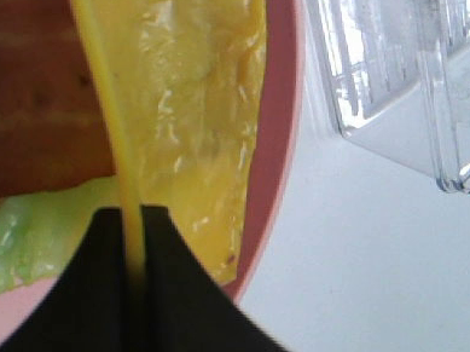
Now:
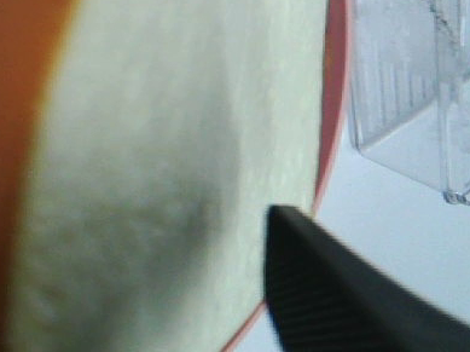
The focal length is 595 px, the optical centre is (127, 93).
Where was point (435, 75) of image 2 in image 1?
[414, 42]
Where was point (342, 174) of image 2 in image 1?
[325, 163]
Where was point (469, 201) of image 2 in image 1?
[469, 188]
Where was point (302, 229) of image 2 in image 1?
on the gripper
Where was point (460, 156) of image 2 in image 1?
[462, 133]
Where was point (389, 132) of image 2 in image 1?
[379, 110]
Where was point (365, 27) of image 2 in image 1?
out of view
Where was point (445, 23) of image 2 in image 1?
out of view
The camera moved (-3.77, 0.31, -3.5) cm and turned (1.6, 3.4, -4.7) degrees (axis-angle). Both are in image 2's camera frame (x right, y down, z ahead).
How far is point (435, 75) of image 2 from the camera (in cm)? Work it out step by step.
In image 1: (414, 42)
Lens distortion: small
Without the rotation = (414, 42) rotated by (-1.6, -3.4, 4.7) degrees = (374, 81)
Disparity in x = 374 − 435 = -61 px
Pixels from centre = 374 − 127 = 247 px
Depth = (focal length × move right − pixels from centre × move ahead) / disparity = (595 × (-3.77) − 247 × (-3.5)) / (-61) = (-2243.15 − (-864.5)) / (-61) = -1378.65 / (-61) = 22.6 cm
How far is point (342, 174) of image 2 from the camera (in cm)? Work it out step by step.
In image 1: (325, 163)
Lens distortion: small
Without the rotation = (325, 163) rotated by (-1.6, -3.4, 4.7) degrees = (280, 193)
Disparity in x = 280 − 342 = -62 px
Pixels from centre = 280 − 127 = 153 px
Depth = (focal length × move right − pixels from centre × move ahead) / disparity = (595 × (-3.77) − 153 × (-3.5)) / (-62) = (-2243.15 − (-535.5)) / (-62) = -1707.65 / (-62) = 27.5 cm
